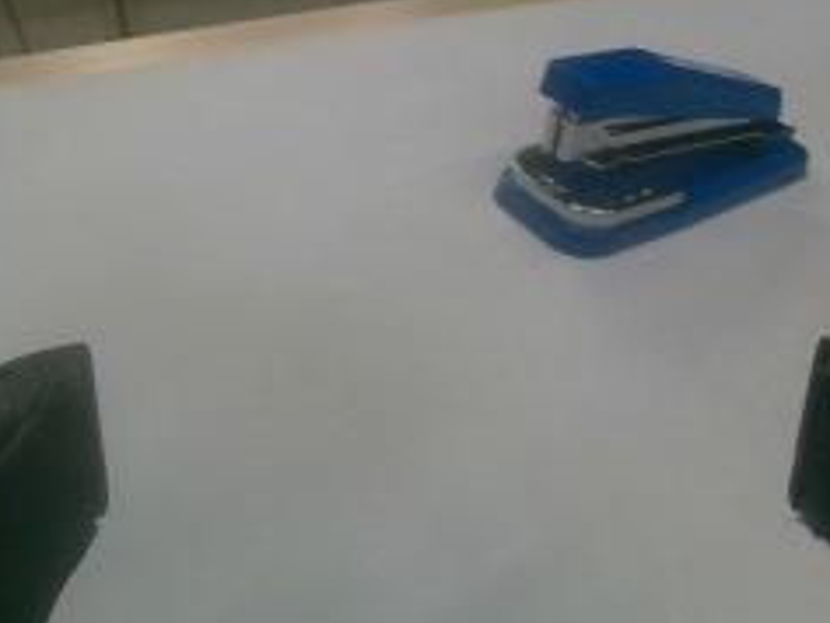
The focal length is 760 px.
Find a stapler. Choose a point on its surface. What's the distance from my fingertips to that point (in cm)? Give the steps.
Where the fingertips would meet: pixel (436, 376), depth ~ 11.4 cm
Stapler: pixel (667, 141), depth ~ 28.3 cm
Ahead = object depth - fingertip depth = 28.3 - 11.4 = 16.9 cm
Right of the fingertips ~ 10.1 cm
Down from the fingertips ~ -7.6 cm
Total distance = sqrt(ahead**2 + right**2 + down**2) = sqrt(16.9**2 + 10.1**2 + (-7.6)**2) = 21.1 cm
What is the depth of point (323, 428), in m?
0.207
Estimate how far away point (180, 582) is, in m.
0.171
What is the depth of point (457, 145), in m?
0.332
